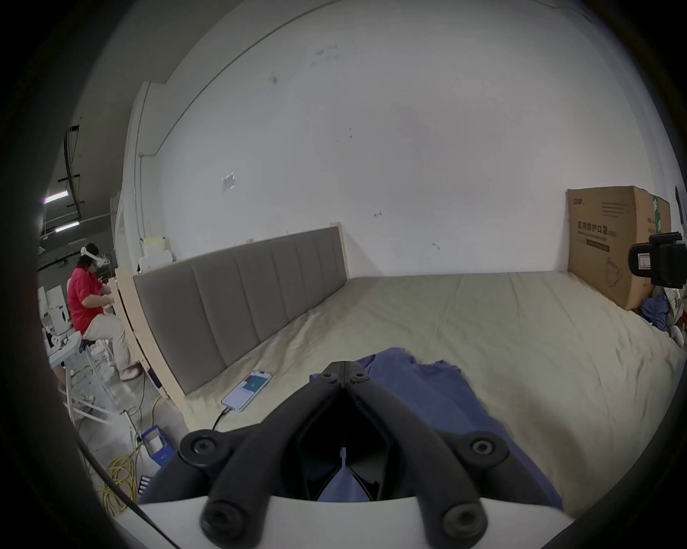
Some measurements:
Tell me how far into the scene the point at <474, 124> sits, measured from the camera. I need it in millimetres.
786 mm.
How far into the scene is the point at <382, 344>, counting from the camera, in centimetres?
56.8 cm.
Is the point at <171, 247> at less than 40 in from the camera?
No.
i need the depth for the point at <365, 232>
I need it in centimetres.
127.1 cm.
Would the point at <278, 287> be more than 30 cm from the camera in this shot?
Yes.
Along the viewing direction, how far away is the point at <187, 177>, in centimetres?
189.4 cm.
